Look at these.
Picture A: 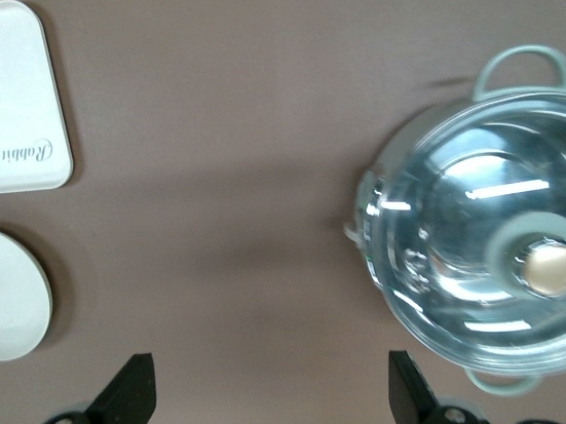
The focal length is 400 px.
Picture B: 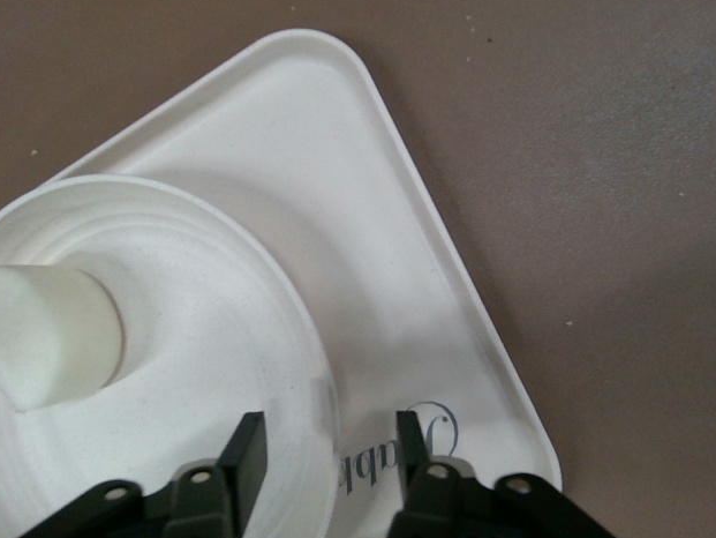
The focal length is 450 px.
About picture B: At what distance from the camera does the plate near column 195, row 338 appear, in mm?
The plate near column 195, row 338 has a depth from the camera of 193 mm.

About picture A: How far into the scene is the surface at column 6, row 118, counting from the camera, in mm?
The range from the camera to the surface at column 6, row 118 is 505 mm.

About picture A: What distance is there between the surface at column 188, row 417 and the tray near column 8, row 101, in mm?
Going straight from the surface at column 188, row 417 to the tray near column 8, row 101 covers 480 mm.

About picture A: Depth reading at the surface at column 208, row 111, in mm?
The distance between the lens and the surface at column 208, row 111 is 465 mm.

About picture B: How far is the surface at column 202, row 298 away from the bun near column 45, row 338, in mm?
The actual distance between the surface at column 202, row 298 and the bun near column 45, row 338 is close to 58 mm.

